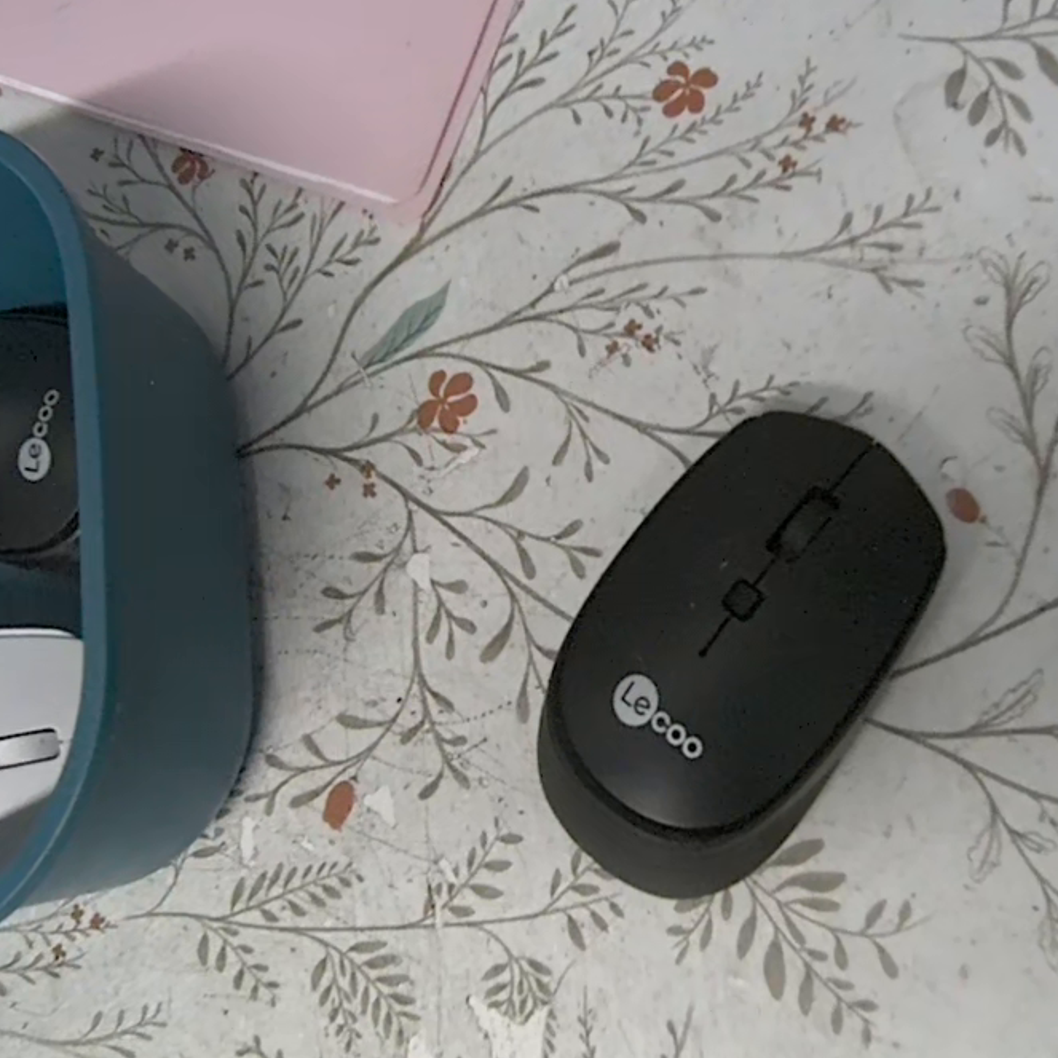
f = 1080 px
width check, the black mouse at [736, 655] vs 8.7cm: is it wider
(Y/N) N
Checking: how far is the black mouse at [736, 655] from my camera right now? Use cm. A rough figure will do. 21cm
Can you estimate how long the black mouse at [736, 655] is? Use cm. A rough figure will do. 10cm
